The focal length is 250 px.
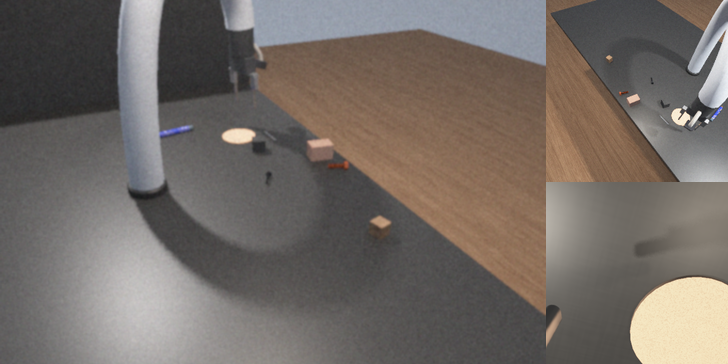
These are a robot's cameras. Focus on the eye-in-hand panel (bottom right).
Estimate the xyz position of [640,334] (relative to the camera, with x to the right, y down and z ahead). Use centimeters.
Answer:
(0.2, 4.7, 19.1)

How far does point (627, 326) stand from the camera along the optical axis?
193mm

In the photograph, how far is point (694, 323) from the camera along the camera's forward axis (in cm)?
18.8

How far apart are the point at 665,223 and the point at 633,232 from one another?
0.071 ft

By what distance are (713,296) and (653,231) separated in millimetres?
65

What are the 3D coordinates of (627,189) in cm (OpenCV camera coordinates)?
(-0.6, -5.2, 15.7)

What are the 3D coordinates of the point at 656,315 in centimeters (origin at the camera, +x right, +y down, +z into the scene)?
(1.4, 3.1, 18.5)

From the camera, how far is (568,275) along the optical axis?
0.582ft

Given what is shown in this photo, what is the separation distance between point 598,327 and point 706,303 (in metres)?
0.084

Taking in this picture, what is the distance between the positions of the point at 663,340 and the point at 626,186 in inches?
4.56

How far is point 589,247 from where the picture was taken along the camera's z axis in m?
0.170

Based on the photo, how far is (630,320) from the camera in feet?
0.627

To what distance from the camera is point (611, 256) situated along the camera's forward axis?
0.566ft

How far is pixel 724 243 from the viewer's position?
17.0 centimetres

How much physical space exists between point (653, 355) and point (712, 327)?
0.051 m

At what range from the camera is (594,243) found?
16.9 cm

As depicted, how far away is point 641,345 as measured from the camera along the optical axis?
194 mm
